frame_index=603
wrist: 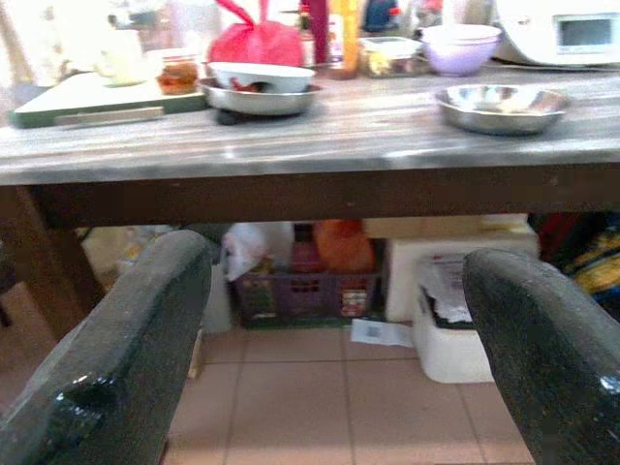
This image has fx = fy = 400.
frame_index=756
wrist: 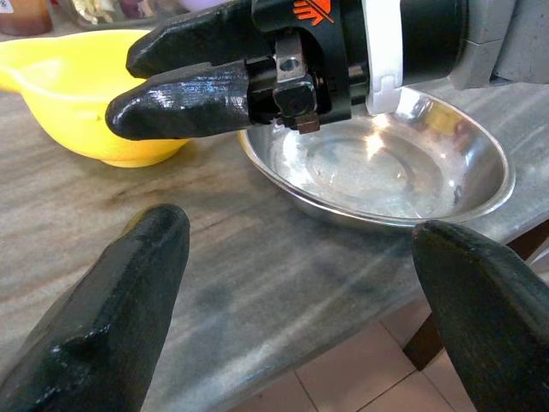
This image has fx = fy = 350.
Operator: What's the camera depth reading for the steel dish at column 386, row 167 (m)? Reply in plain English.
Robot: The camera sees the steel dish at column 386, row 167 at a depth of 0.229m.
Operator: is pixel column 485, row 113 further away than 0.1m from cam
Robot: yes
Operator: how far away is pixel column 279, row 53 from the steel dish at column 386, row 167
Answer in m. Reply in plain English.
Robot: Measured point to point, the steel dish at column 386, row 167 and pixel column 279, row 53 are 0.137m apart.
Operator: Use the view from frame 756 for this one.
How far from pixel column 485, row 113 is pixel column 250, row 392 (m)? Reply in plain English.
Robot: From pixel column 250, row 392 to pixel column 485, row 113 it is 0.301m.
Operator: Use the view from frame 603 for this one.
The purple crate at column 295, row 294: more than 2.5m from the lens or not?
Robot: no
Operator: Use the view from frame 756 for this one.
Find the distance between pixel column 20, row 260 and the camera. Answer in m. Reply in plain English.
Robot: The camera's distance to pixel column 20, row 260 comes out to 0.160m.
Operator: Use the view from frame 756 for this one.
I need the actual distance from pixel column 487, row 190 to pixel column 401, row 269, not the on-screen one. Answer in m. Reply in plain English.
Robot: The distance from pixel column 487, row 190 to pixel column 401, row 269 is 0.070m.
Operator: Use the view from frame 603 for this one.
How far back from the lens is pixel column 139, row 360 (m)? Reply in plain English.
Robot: The range from the camera to pixel column 139, row 360 is 0.061m.
